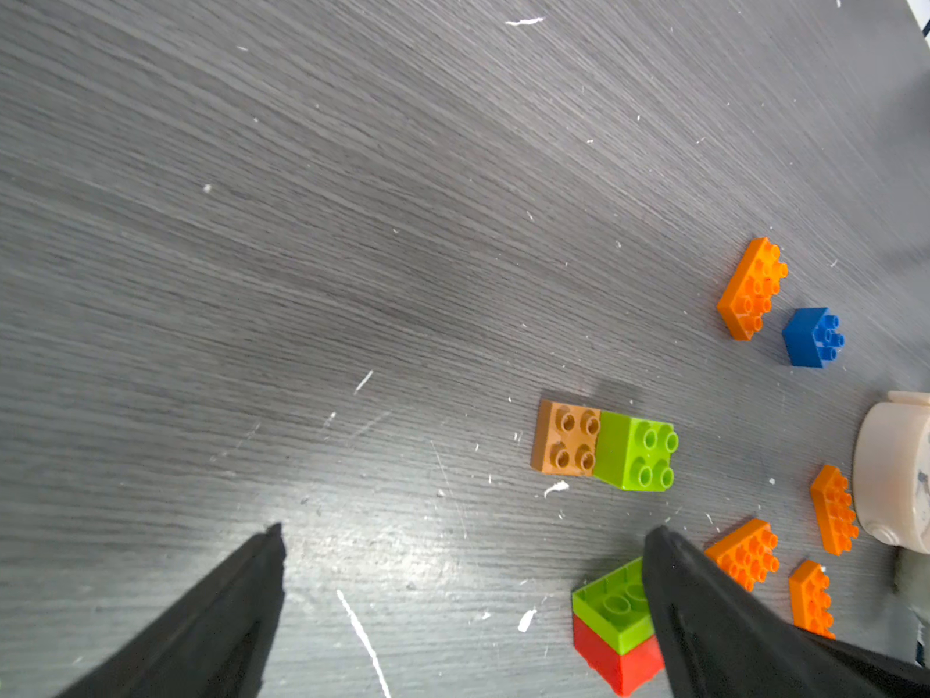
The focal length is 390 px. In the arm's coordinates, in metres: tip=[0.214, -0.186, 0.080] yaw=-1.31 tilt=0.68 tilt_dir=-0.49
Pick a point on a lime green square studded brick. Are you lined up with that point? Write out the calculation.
Lime green square studded brick: at (635, 447)
Spot straight below the gripper: (372, 475)
Gap right in the picture: about 0.118 m
Gap up in the picture: about 0.002 m
Picture right, in the arm's axes = (cos(yaw), sin(yaw)) = (cos(-1.31), sin(-1.31)) = (0.258, -0.966)
Picture up, in the arm's axes = (-sin(yaw), cos(yaw)) = (0.966, 0.258)
Move = gap right * picture right + gap up * picture up = 0.118 * (0.258, -0.966) + 0.002 * (0.966, 0.258) = (0.032, -0.113) m
Target = tip + move = (0.214, -0.186) + (0.032, -0.113) = (0.246, -0.299) m
Distance to move = sqrt(0.032^2 + (-0.113)^2) = 0.117 m
Lined up (within 0.02 m)? 0.117 >= 0.02, so no
